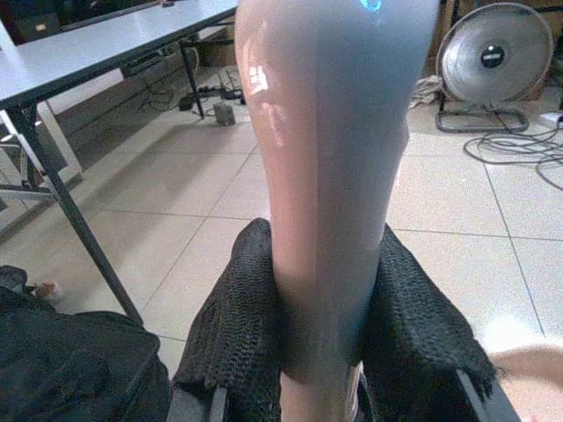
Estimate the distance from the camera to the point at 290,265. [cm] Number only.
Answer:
6.1
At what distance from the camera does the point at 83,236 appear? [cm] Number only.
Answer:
80.7
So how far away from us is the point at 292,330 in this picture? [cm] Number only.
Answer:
6.9
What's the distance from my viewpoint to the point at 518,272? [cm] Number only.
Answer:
95.4
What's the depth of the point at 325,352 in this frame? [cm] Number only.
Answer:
7.1
